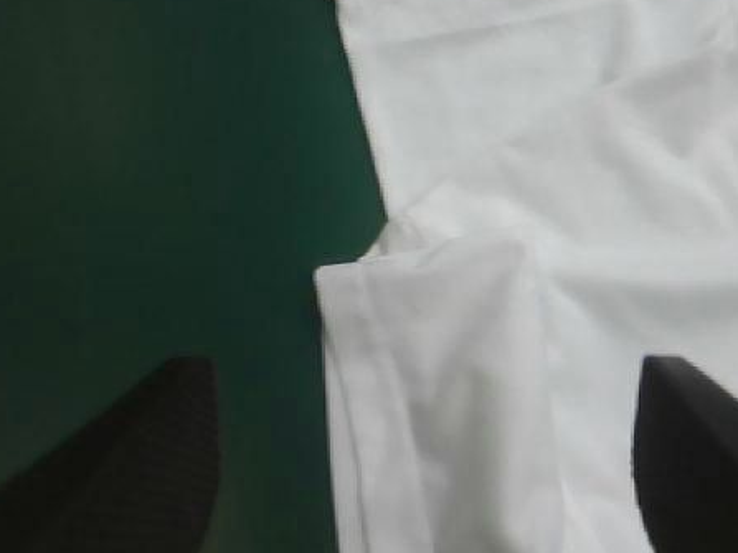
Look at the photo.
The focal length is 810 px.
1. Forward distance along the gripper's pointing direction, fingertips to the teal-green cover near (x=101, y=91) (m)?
0.248
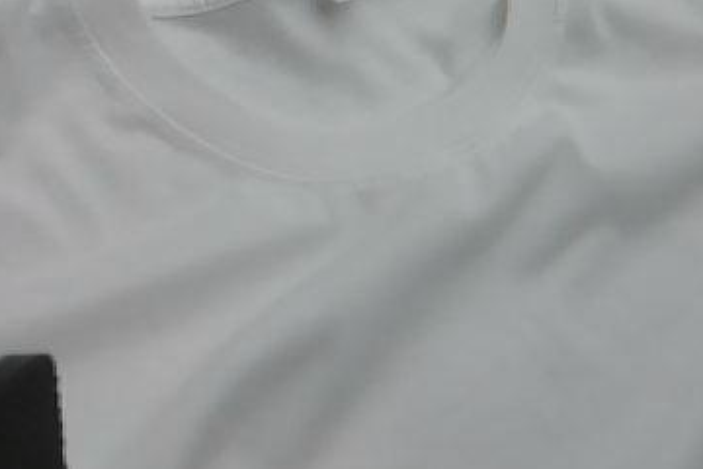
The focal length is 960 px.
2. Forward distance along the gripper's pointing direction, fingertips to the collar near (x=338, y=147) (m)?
0.206
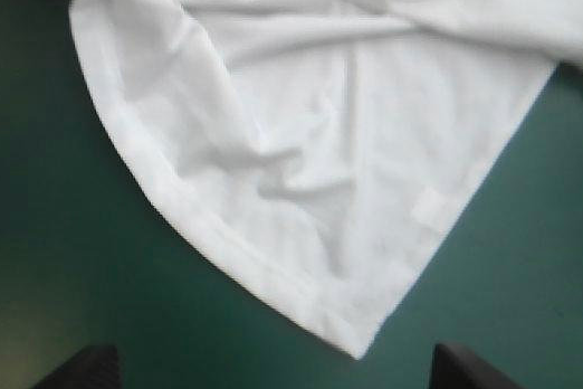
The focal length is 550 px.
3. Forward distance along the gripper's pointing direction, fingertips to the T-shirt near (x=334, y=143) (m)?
0.200
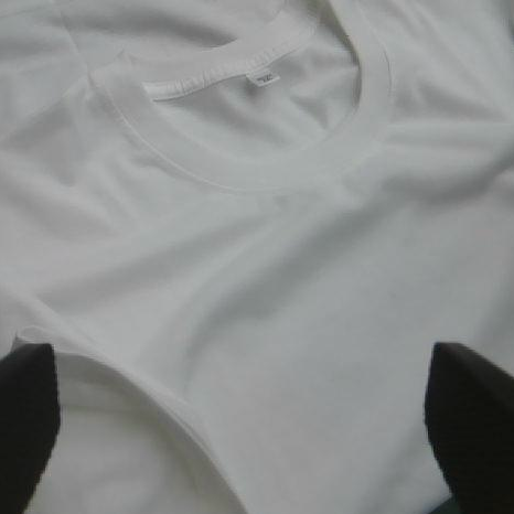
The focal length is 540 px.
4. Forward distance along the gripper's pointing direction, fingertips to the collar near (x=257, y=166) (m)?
0.212
